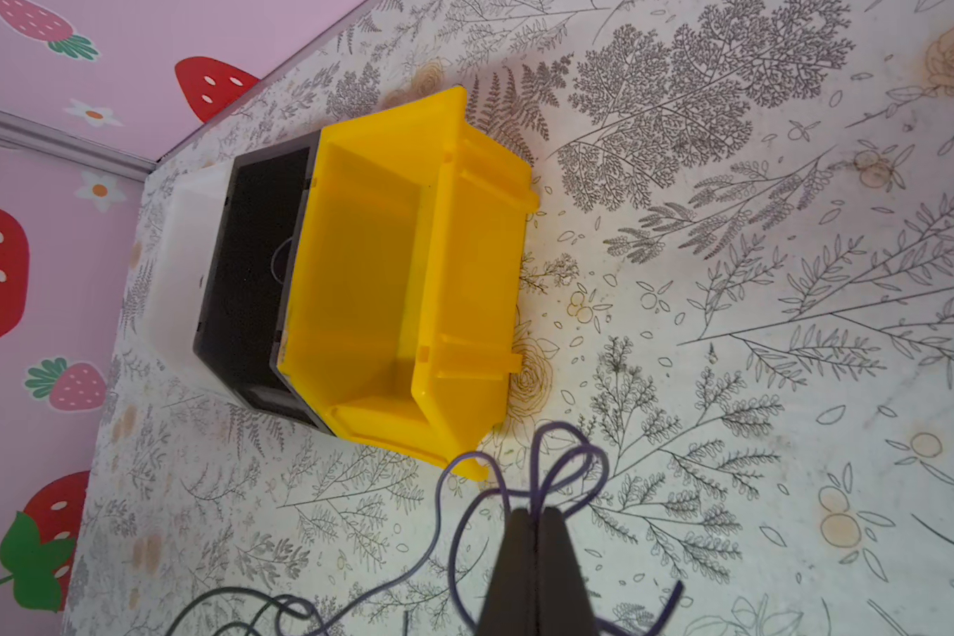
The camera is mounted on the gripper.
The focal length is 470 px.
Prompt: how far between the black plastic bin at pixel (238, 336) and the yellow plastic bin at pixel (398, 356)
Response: Approx. 5.3 in

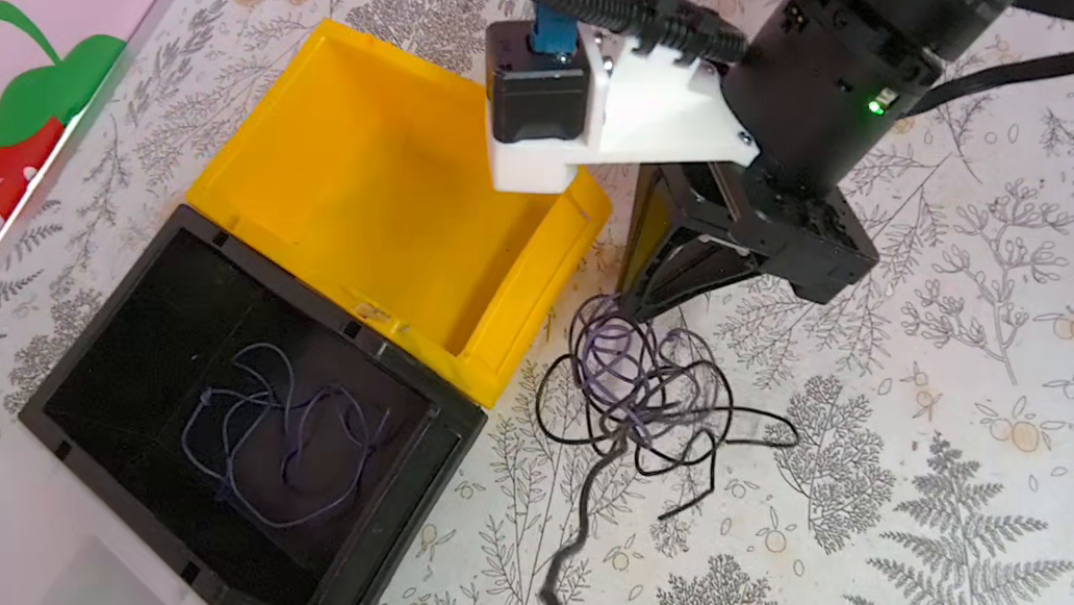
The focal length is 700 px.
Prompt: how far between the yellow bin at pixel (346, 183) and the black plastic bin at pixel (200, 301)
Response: Approx. 4.0 in

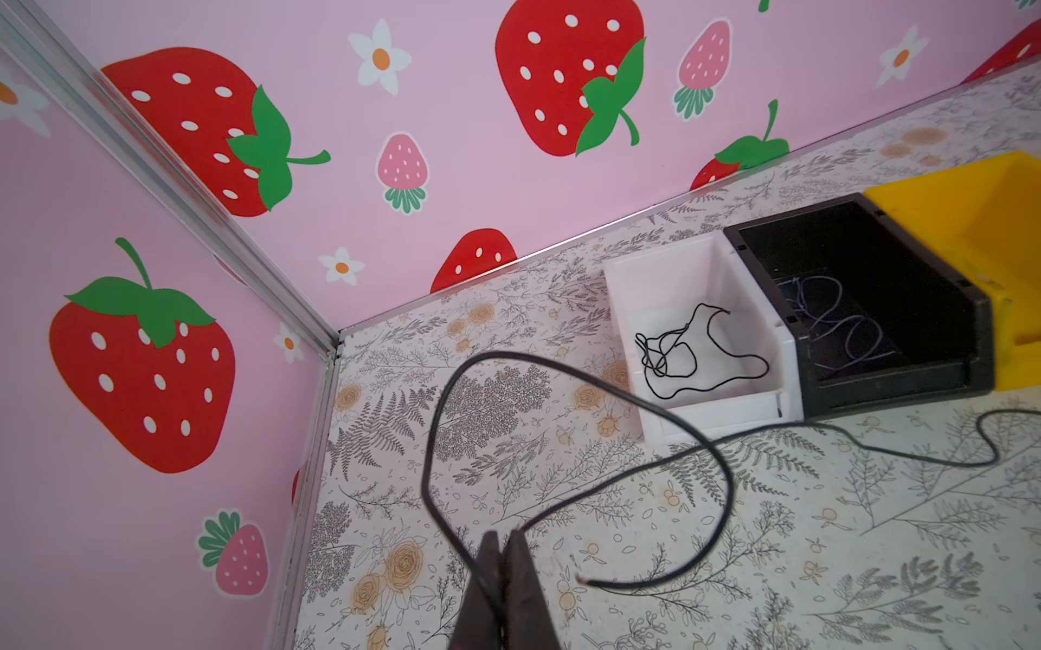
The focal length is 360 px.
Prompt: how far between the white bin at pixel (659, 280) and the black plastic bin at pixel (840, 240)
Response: Approx. 6.7 in

